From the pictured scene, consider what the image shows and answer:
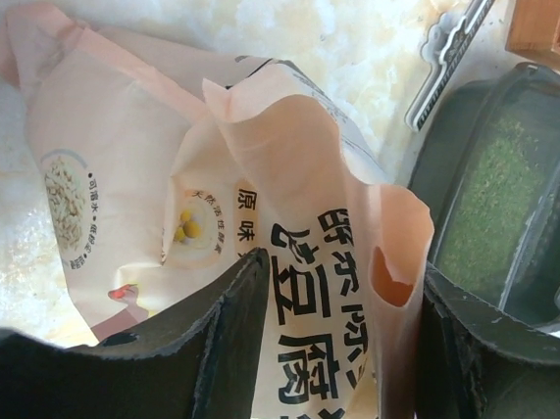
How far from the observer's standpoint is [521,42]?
388 millimetres

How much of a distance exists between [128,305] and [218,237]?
49mm

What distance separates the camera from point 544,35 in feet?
1.209

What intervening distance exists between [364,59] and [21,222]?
0.247 m

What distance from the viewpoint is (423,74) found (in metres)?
0.353

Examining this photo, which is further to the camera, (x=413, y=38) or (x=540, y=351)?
(x=413, y=38)

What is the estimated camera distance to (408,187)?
38.1 centimetres

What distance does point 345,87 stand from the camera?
31.6 cm

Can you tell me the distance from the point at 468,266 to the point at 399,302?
252mm

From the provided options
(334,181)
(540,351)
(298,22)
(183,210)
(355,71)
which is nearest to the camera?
(540,351)

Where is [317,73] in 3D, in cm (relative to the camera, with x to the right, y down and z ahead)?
(2.7, -9.7, 30.1)

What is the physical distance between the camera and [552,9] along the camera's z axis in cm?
36.1

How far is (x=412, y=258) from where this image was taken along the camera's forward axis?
100 mm

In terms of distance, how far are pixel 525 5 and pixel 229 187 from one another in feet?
1.285

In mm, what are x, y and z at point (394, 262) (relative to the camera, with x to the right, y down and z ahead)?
(28, 13, 101)

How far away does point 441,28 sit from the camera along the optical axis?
0.348 metres

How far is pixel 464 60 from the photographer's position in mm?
375

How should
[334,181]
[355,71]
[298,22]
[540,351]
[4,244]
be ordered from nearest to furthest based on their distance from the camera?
[540,351] < [334,181] < [4,244] < [298,22] < [355,71]

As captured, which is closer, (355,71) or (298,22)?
(298,22)

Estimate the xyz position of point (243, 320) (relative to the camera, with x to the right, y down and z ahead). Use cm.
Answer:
(-0.9, 2.8, 10.7)

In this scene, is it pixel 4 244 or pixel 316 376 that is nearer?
pixel 316 376

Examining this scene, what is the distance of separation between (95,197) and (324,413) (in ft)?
0.386

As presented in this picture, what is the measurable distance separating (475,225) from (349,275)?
0.225 m
